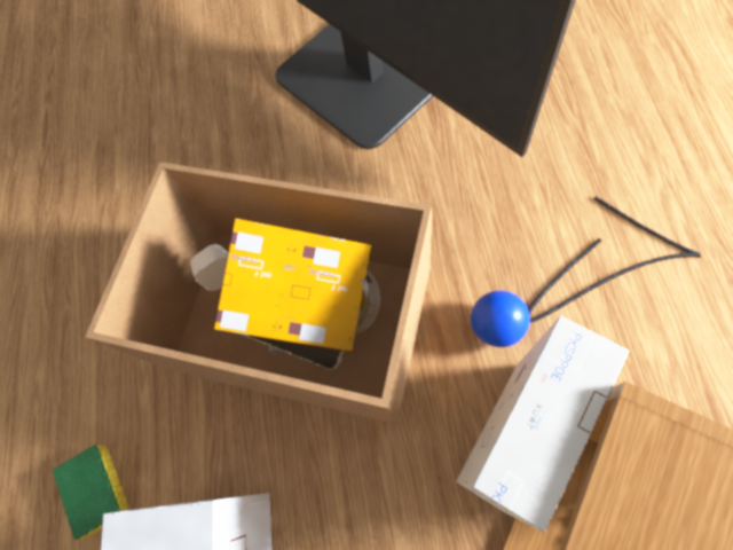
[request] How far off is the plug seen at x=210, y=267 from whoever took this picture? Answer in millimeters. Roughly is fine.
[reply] 564
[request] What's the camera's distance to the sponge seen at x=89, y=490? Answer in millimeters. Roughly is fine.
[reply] 585
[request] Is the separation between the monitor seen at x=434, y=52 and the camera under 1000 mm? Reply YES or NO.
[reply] YES
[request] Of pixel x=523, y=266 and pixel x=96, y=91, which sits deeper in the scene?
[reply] pixel x=96, y=91
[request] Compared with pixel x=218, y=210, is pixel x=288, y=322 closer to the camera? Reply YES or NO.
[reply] YES
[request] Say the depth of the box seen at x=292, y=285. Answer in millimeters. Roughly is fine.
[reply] 510
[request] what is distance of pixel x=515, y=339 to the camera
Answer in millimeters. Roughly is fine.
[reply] 576
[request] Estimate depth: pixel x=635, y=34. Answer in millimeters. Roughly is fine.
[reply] 763
